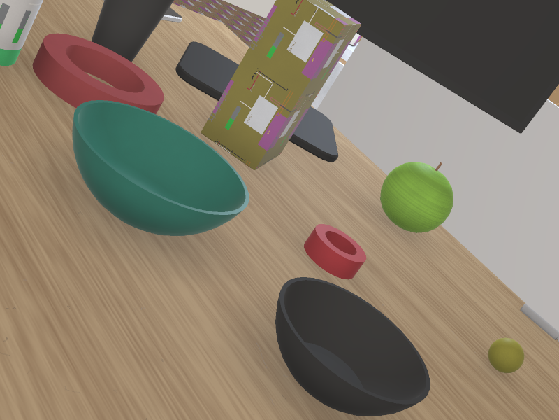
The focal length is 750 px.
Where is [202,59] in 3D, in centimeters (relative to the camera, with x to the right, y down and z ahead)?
(-9.5, -18.7, 92.9)

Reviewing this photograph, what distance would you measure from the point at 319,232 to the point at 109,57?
26.3cm

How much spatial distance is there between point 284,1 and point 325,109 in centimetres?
83.5

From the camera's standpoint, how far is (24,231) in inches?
17.29

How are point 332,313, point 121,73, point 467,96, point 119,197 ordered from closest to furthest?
1. point 119,197
2. point 332,313
3. point 121,73
4. point 467,96

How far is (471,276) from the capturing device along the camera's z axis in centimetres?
82.2

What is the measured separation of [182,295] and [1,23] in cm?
28.2

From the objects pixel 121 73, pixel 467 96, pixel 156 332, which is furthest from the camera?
pixel 467 96

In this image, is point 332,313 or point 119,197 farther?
point 332,313

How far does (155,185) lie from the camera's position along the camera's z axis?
571mm

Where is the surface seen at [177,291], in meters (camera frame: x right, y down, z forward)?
(-0.065, 0.052, 0.475)

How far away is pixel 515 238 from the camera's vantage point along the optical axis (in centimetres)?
122.5

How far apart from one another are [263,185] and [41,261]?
31.6 centimetres

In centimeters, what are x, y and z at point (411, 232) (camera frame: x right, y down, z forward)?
(14.8, 2.5, 83.9)

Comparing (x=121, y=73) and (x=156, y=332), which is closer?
(x=156, y=332)

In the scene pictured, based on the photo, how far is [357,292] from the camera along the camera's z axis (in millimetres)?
624

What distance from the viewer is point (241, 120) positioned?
0.722 meters

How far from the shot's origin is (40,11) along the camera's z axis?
782 mm

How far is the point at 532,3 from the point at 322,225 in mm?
437

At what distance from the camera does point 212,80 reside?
0.878 meters

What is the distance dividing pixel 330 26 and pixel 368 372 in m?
0.326

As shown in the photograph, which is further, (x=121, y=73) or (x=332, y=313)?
(x=121, y=73)

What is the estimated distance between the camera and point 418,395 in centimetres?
45.5
